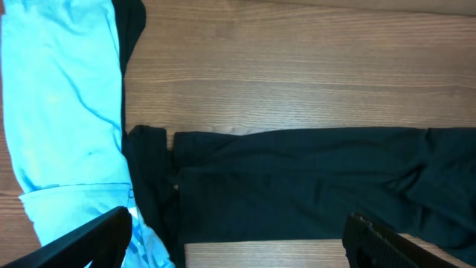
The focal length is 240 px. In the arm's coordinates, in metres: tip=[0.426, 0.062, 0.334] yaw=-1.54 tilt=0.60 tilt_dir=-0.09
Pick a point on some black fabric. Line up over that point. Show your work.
Black fabric: pixel (275, 185)
Where the gripper would land: (222, 180)
Offset right in the image ≈ 0.096 m
Offset up in the image ≈ -0.009 m
Image right, in the arm's axes = (cos(yaw), sin(yaw)) = (cos(-1.54), sin(-1.54)) = (0.031, -1.000)
Image up, in the arm's axes = (-sin(yaw), cos(yaw)) = (1.000, 0.031)
Move = offset right · image right + offset up · image up = 0.096 · (0.031, -1.000) + (-0.009) · (1.000, 0.031) = (-0.006, -0.096) m
New position = tip + move = (0.426, 0.062) + (-0.006, -0.096) = (0.420, -0.034) m
Distance to move = √((-0.006)² + (-0.096)²) = 0.096 m
Lined up before the move (within 0.02 m)? 0.096 ≥ 0.02, so no
